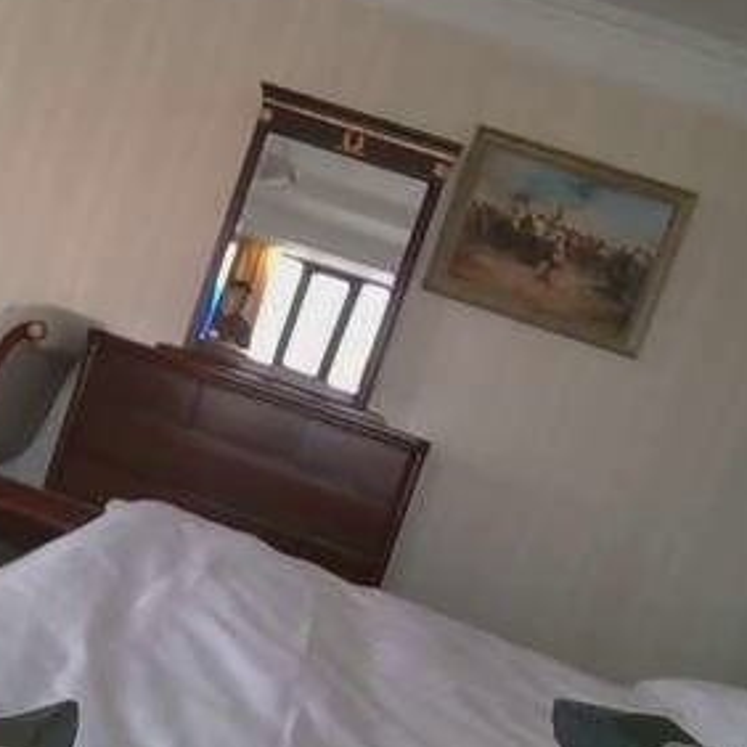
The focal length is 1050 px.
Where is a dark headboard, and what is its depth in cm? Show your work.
Pixel: (284, 467)
Edge pixels: (71, 407), (403, 508)
Size in pixels = √((403 − 71)² + (508 − 407)²) = 347 px
Real size ≈ 111.8 cm
Depth = focal length × real size / size in pixels = 1050 × 111.8 / 347 = 338.3 cm
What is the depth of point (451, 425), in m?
3.748
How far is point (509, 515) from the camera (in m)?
3.752
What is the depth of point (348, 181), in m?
3.676
